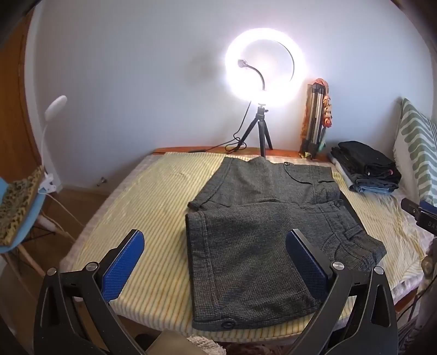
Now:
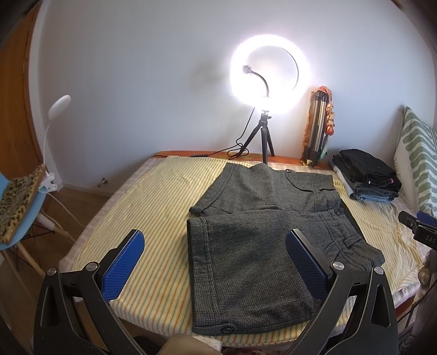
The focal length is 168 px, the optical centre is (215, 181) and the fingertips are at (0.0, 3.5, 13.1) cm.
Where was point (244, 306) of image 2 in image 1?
[244, 300]
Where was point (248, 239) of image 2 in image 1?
[247, 233]
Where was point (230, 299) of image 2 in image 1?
[230, 294]
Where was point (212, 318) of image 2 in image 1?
[212, 313]
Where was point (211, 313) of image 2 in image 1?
[211, 308]
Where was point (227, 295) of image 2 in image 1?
[227, 289]
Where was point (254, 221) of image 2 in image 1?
[253, 214]
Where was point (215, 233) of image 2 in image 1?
[214, 226]
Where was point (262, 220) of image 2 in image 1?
[261, 213]
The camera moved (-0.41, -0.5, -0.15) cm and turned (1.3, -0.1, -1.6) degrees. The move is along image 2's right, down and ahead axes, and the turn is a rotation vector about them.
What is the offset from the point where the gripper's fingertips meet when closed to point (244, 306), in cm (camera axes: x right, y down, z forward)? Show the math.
Same point in image 1: (244, 300)
Lens distortion: too large to triangulate
Estimated depth ≈ 19.1 cm
Right of the camera ≈ 4.1 cm
Down from the camera ≈ 18.1 cm
Offset = (right, down, depth) - fingertips = (4.1, 18.1, 19.1) - (0.0, 3.5, 13.1) = (4.1, 14.6, 6.0) cm
If I closed now, would that point be between the fingertips? no
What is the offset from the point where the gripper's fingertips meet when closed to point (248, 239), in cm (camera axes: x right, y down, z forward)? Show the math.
Same point in image 1: (247, 233)
Lens distortion: small
Corrected for the turn = (247, 233) rotated by (-1.3, 0.1, 1.6) degrees = (246, 238)
Disparity in x = 246 - 248 = -2 px, too small to triangulate
Estimated depth ≈ 28.5 cm
Right of the camera ≈ 5.8 cm
Down from the camera ≈ 10.5 cm
Offset = (right, down, depth) - fingertips = (5.8, 10.5, 28.5) - (0.0, 3.5, 13.1) = (5.8, 7.0, 15.4) cm
If I closed now, would that point be between the fingertips? no
